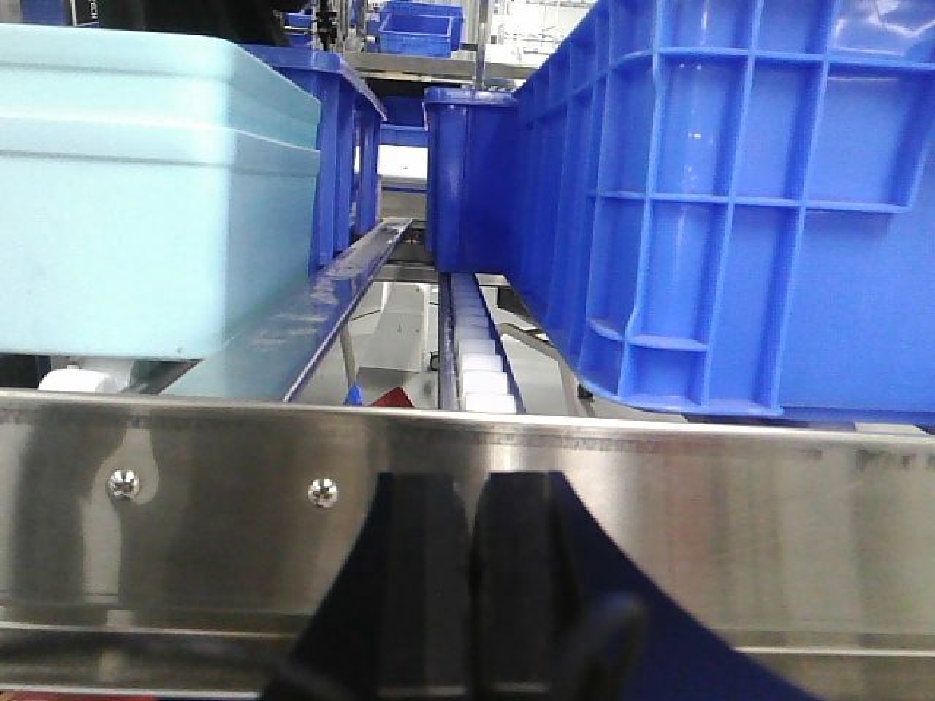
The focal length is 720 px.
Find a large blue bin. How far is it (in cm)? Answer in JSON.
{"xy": [729, 219], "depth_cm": 25.6}
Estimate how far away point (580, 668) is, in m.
0.069
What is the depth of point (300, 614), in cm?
21.9
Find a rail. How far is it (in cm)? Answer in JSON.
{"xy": [700, 511], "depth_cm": 22.8}
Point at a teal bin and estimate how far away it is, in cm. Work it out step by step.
Location: (148, 189)
Opposite edges: (159, 34), (159, 358)
Size in pixels = 358 − 34 = 324 px
Actual size ≈ 12.6 cm
Depth = focal length × actual size / size in pixels = 720 × 12.6 / 324 = 28.0 cm
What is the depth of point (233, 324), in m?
0.323
